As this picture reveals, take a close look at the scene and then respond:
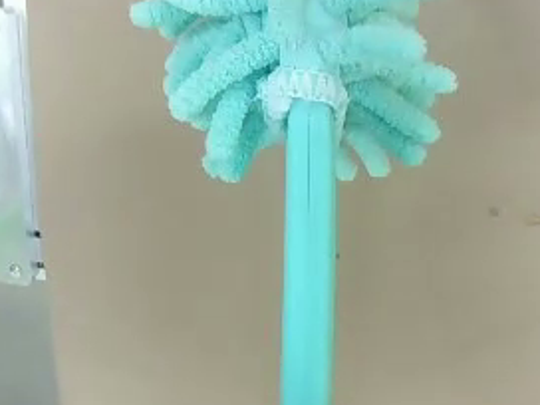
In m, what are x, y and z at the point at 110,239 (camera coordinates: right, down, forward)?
(-0.098, 0.022, 0.438)

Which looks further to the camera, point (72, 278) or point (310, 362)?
point (72, 278)

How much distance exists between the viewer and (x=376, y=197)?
0.381m

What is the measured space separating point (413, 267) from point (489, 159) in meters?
0.074

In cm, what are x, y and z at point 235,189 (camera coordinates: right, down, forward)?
(-1.9, -0.7, 40.1)

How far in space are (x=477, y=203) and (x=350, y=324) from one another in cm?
10.4

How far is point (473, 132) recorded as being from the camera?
1.163 ft

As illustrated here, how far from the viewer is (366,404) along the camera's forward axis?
0.430 meters

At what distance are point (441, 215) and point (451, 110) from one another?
0.187 ft

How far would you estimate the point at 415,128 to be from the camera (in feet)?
0.530

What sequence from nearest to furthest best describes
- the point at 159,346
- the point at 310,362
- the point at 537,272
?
1. the point at 310,362
2. the point at 537,272
3. the point at 159,346

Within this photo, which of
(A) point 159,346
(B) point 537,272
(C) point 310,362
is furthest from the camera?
(A) point 159,346

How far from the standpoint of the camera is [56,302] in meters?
0.467

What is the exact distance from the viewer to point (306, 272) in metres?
0.142

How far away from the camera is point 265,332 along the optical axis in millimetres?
431

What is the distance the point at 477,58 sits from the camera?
0.340 meters

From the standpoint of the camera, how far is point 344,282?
404 mm

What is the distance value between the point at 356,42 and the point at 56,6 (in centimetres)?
28.4

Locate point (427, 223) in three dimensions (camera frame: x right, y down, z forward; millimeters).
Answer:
(84, 10, 379)

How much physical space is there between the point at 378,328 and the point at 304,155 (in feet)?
0.918

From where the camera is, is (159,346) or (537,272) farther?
(159,346)

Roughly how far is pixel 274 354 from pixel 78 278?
136 mm
